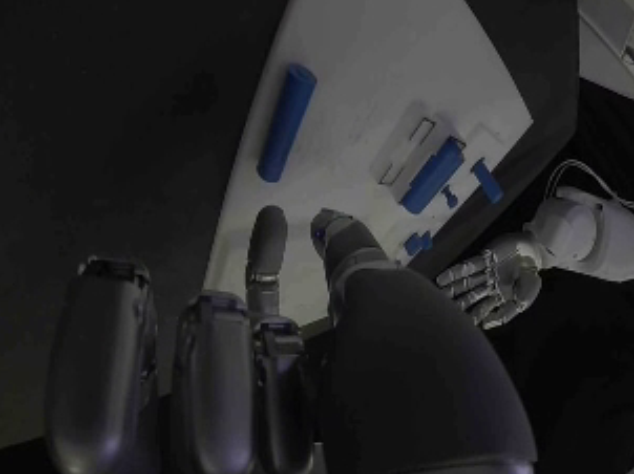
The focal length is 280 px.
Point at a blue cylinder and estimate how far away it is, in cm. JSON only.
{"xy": [433, 177], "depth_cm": 20.7}
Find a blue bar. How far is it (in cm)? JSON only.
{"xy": [288, 122], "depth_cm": 12.1}
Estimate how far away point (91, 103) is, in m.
0.084
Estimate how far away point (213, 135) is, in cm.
12.7
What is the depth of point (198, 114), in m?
0.115
